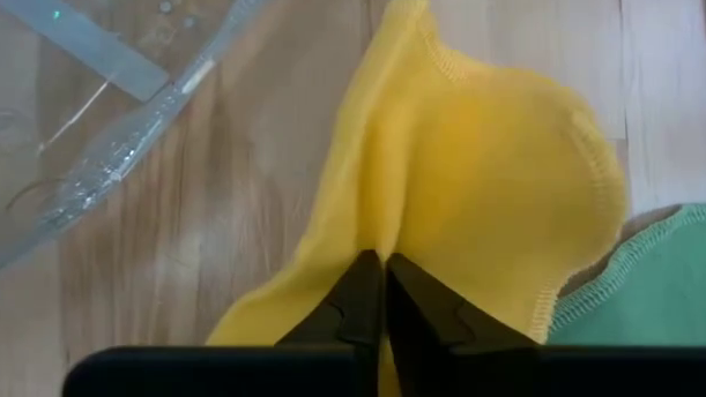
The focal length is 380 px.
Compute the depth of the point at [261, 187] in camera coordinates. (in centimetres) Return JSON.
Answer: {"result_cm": 11.2}
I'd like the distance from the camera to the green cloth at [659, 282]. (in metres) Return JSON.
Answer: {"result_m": 0.115}
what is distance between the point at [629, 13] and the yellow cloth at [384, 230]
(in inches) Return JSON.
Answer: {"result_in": 4.5}
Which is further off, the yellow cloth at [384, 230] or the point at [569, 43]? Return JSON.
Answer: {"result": "point at [569, 43]"}
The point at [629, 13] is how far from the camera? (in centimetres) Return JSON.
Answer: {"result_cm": 12.9}
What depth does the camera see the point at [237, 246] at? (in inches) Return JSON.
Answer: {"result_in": 4.3}
